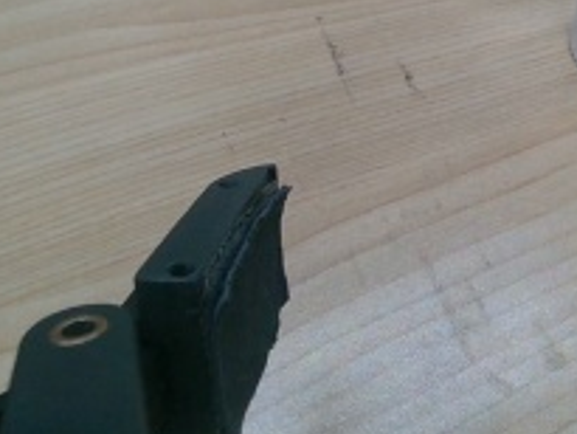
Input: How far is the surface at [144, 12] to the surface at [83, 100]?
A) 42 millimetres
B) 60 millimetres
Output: A
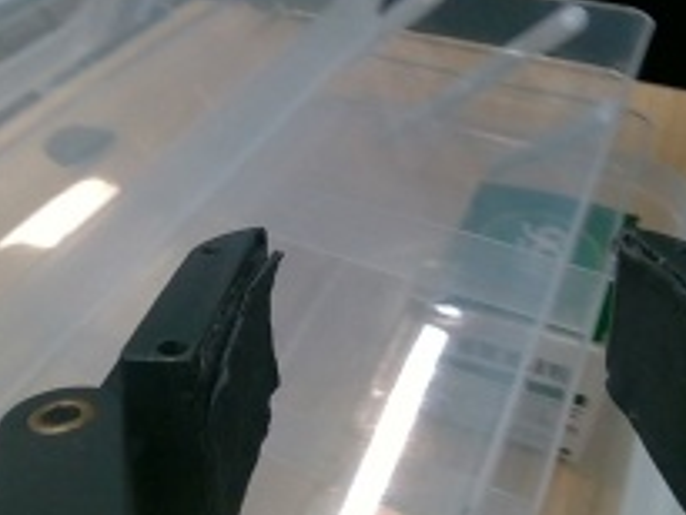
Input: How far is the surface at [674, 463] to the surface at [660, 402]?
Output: 7 millimetres.
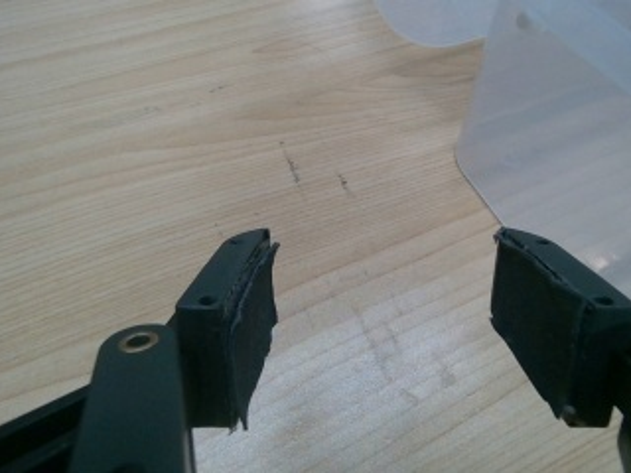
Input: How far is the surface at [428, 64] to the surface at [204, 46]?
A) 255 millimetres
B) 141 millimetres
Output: B
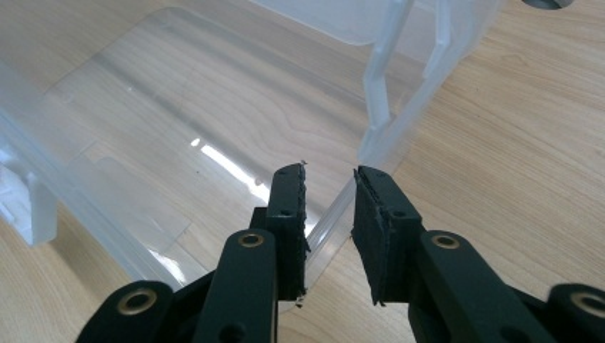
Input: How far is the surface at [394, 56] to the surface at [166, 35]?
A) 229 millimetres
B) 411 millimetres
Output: A
